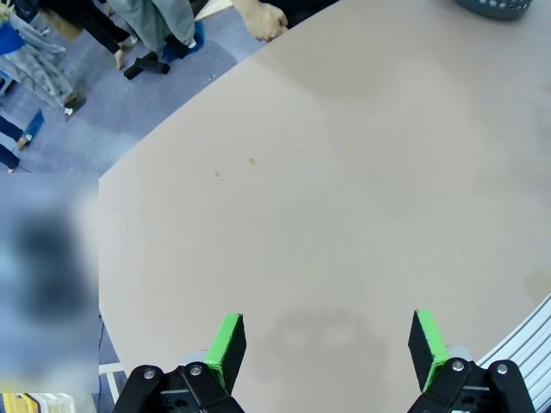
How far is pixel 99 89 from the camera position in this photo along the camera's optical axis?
6.384 feet

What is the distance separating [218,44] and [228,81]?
1459mm

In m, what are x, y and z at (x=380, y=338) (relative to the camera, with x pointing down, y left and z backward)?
(0.152, -0.127, -0.336)

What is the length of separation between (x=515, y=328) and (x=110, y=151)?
2.01 meters

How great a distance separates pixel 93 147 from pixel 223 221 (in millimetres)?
1815

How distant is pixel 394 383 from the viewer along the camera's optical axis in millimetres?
316

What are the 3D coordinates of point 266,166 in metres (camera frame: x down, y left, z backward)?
(-0.062, 0.011, -0.435)

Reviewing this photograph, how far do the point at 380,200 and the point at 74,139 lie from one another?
2247mm

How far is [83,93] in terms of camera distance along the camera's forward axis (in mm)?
2012

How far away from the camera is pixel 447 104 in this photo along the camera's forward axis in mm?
375

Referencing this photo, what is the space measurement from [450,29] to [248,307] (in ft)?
1.78

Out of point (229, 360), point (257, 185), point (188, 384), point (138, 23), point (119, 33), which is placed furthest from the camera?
point (119, 33)

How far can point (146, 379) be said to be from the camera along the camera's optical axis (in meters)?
0.08

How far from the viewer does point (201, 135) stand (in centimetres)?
48.4

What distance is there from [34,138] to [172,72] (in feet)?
5.19

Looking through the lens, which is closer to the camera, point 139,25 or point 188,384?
point 188,384

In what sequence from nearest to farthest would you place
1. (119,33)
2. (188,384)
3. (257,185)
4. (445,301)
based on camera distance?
1. (188,384)
2. (445,301)
3. (257,185)
4. (119,33)

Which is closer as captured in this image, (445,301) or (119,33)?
(445,301)

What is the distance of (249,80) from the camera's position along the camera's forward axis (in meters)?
0.48

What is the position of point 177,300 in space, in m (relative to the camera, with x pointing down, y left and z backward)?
(0.131, 0.141, -0.428)

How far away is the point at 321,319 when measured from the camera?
0.36m

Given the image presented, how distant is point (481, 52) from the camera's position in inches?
14.77

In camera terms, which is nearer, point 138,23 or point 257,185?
point 257,185
